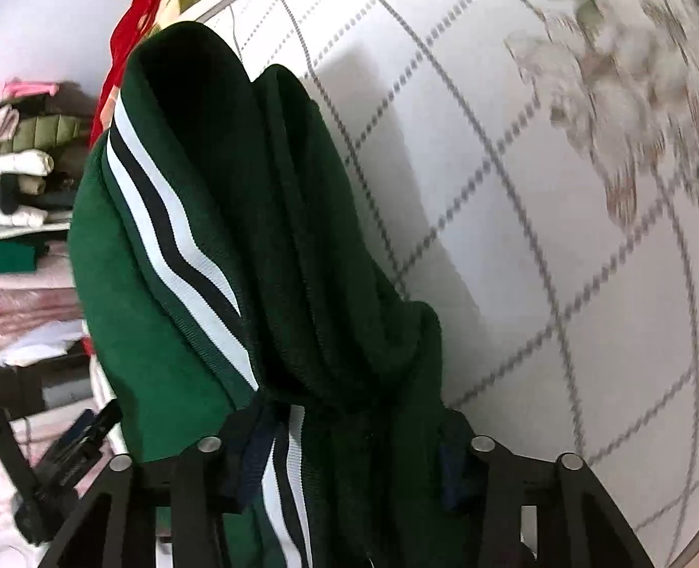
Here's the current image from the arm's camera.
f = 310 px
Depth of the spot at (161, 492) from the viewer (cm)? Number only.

5.6

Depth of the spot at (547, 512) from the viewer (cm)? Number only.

5.3

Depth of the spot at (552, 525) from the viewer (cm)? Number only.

4.6

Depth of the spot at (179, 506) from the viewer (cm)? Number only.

4.8

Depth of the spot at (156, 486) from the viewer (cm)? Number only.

5.6

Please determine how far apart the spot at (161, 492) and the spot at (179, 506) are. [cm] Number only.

1.3

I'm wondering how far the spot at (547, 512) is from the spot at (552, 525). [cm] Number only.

0.7

